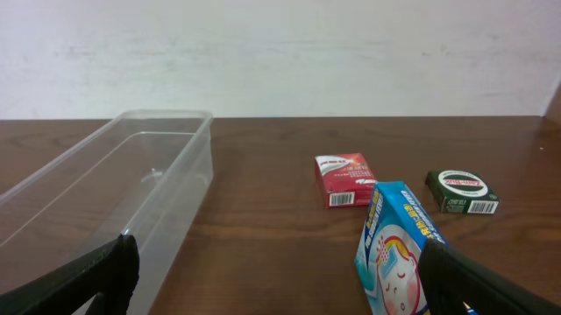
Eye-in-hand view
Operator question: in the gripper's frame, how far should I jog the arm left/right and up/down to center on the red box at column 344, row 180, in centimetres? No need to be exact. right: 8; down: 10
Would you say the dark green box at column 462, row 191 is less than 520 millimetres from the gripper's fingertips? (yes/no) Yes
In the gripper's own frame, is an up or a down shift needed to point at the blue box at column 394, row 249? down
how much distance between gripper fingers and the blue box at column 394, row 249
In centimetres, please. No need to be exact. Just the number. 14
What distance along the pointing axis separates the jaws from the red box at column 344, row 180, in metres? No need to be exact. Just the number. 0.24
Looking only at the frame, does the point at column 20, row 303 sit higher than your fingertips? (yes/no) No
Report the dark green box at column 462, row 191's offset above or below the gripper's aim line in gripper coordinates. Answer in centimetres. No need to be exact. down: 11
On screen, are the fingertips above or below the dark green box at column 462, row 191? Below
